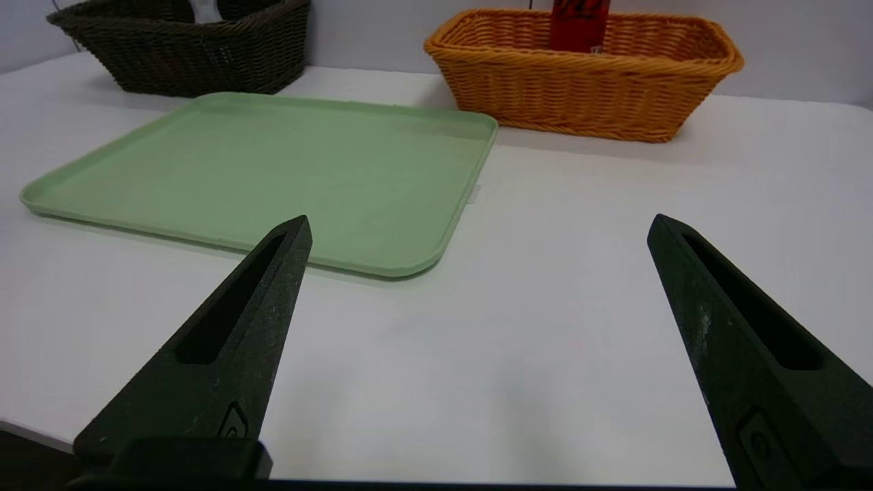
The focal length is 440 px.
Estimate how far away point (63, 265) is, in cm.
31.8
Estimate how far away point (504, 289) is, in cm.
28.8
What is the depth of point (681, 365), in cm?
23.8
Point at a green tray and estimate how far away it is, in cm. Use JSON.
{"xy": [249, 161], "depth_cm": 43.2}
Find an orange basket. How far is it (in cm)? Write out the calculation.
Position in the image: (623, 94)
Opposite edges: (440, 70), (720, 80)
Size in the image = sqrt((720 - 440)^2 + (80 - 70)^2) = 280 px
Actual size: about 25.3 cm
Distance = focal length * actual size / size in the image = 440 * 25.3 / 280 = 39.8 cm
